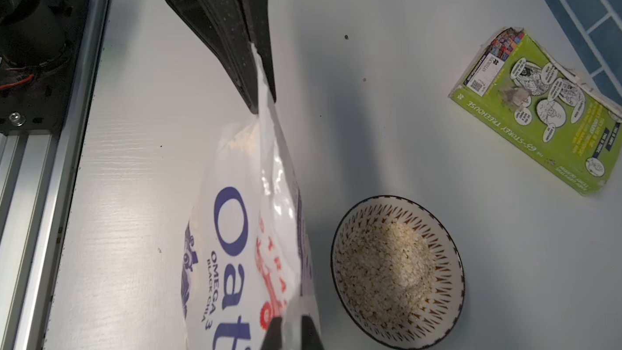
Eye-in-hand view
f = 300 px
What width must the gripper clear to close on the breakfast bowl? 114 mm
